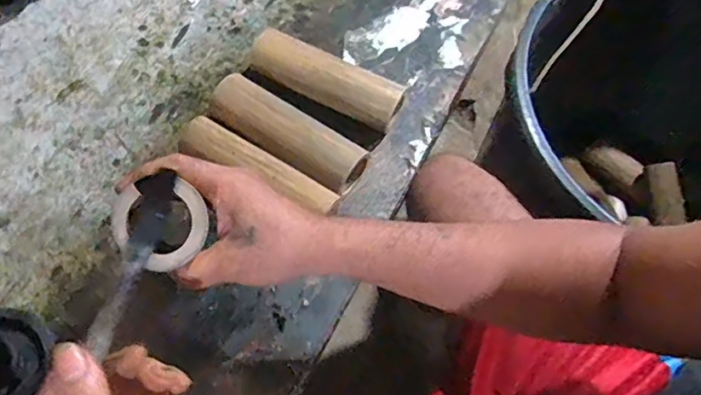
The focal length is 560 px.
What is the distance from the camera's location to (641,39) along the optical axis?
0.887m

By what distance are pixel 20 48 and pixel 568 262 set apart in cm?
65.4

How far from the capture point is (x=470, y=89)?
1226 mm

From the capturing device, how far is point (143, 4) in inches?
27.38

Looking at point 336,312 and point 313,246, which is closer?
point 313,246

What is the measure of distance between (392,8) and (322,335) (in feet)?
1.397

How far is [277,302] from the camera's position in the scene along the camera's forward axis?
52.8 cm

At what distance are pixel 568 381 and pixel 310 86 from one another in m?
0.378

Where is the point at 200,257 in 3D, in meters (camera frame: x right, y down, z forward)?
(-0.104, 0.041, 0.375)

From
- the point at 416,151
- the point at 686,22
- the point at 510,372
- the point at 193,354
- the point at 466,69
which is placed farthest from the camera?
the point at 686,22

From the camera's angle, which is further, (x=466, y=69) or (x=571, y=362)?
(x=466, y=69)

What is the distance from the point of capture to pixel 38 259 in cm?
52.8

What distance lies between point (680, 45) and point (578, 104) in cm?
18.8

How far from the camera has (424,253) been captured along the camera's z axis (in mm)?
394

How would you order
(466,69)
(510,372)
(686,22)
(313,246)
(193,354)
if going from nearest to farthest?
1. (313,246)
2. (193,354)
3. (510,372)
4. (466,69)
5. (686,22)

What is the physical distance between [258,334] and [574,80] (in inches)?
29.19

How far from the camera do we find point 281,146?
56.6 centimetres

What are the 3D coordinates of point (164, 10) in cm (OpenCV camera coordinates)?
(-24.4, -24.5, 69.6)

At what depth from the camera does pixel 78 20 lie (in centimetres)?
67.7

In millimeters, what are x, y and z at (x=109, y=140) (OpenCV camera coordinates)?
(-275, -65, 603)

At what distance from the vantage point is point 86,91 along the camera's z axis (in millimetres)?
630

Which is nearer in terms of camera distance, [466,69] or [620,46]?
[466,69]

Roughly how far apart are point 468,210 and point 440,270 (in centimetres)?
24.9
